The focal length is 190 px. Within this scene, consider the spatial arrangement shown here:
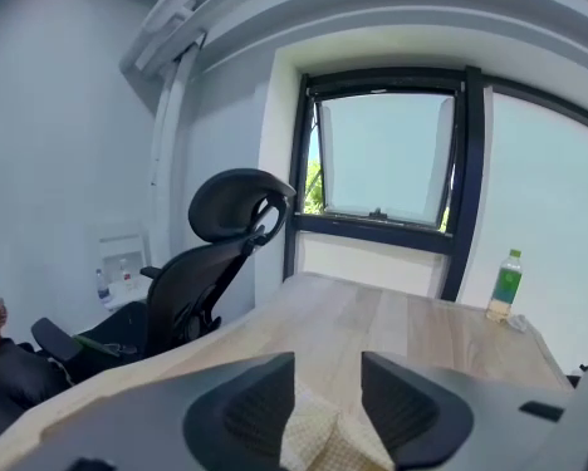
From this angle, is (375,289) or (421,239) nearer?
(375,289)

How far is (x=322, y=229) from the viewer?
1051 mm

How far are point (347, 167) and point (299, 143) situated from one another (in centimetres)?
34.5

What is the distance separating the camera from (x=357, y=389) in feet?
0.629

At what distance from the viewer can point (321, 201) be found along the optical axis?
134.4 centimetres

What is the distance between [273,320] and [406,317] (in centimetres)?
31.0

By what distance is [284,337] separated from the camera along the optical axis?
313 millimetres

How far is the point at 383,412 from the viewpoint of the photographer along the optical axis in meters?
0.057

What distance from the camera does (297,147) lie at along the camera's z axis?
3.500 feet

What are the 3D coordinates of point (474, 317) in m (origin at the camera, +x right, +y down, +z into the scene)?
(0.475, 0.207, 0.334)

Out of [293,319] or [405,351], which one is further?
[293,319]

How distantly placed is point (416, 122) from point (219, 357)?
128.4 centimetres

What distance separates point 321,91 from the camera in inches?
38.71

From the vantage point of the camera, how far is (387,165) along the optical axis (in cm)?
103.5

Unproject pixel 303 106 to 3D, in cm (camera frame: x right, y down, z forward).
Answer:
(3.3, -76.0, 102.4)

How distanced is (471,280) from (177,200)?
1853 millimetres

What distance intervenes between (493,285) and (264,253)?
1.192 metres

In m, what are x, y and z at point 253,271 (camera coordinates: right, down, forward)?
(-0.207, 0.179, 0.941)

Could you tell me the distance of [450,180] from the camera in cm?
82.0

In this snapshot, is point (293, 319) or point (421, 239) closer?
point (293, 319)

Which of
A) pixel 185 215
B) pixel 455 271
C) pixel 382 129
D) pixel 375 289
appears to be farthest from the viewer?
pixel 185 215

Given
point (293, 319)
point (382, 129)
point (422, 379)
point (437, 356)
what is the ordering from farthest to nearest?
1. point (382, 129)
2. point (293, 319)
3. point (437, 356)
4. point (422, 379)

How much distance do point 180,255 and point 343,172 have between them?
1.157 meters
